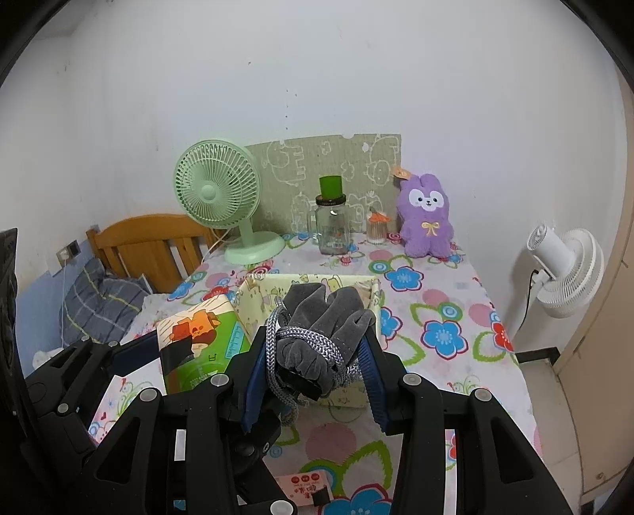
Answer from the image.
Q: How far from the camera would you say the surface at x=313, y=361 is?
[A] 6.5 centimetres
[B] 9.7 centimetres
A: B
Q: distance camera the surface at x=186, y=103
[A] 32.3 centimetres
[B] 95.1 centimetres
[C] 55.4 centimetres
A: C
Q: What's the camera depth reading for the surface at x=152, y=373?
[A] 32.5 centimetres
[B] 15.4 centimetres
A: A
